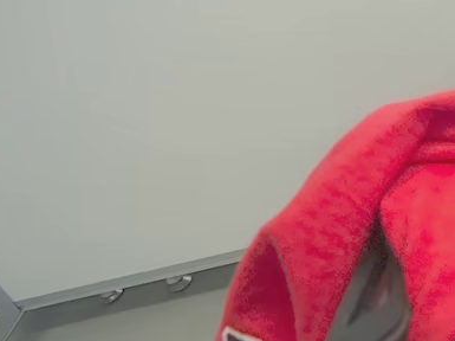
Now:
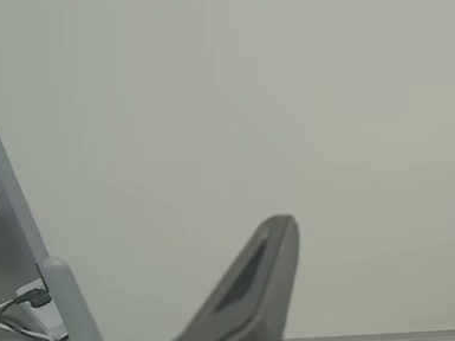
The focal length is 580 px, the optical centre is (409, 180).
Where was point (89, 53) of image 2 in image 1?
out of view
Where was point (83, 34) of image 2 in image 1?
out of view
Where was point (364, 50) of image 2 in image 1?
out of view
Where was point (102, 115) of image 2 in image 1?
out of view
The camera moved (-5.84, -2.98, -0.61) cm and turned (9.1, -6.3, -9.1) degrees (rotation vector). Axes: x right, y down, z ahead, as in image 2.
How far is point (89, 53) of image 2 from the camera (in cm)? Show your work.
Match in image 1: out of view, so can't triangulate
Estimated depth ≈ 70.5 cm
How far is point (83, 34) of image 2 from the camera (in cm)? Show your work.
Match in image 1: out of view, so can't triangulate
Estimated depth ≈ 69.5 cm
